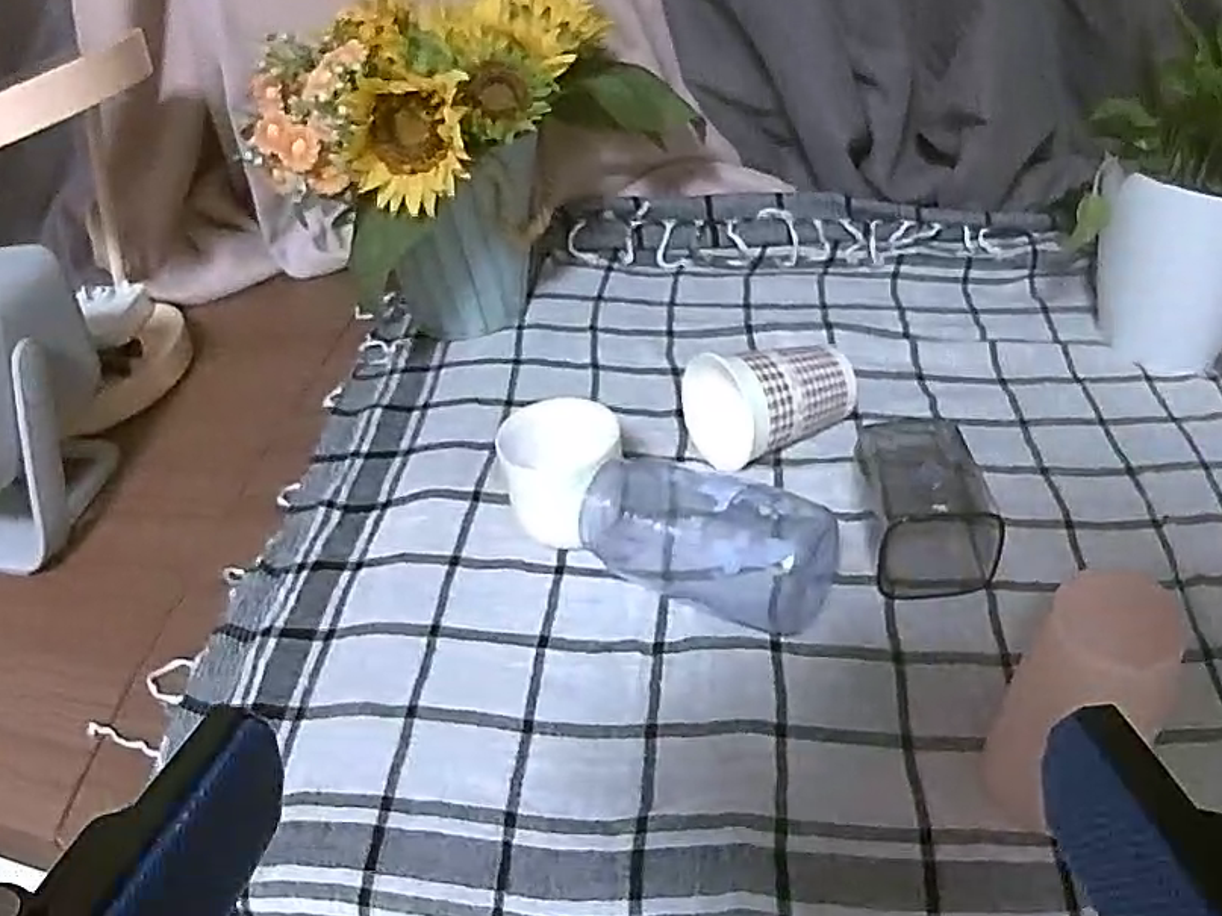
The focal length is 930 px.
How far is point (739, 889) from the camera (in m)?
0.350
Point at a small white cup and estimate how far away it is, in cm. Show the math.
Location: (559, 461)
Endpoints: (521, 524), (580, 398)
Size in the image = √((580 − 521)² + (524 − 398)²) = 139 px
Physical size ≈ 7.9 cm
Depth = focal length × physical size / size in the image = 930 × 7.9 / 139 = 52.9 cm
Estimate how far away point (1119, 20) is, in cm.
65.1
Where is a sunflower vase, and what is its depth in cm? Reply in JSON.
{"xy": [461, 249], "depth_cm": 66.2}
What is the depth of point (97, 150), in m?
0.692
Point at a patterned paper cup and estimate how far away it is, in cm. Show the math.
Location: (766, 400)
Endpoints: (683, 415), (855, 403)
Size in the image = √((855 − 683)² + (415 − 403)²) = 172 px
Physical size ≈ 10.8 cm
Depth = focal length × physical size / size in the image = 930 × 10.8 / 172 = 58.4 cm
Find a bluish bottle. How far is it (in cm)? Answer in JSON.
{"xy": [709, 539], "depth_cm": 43.9}
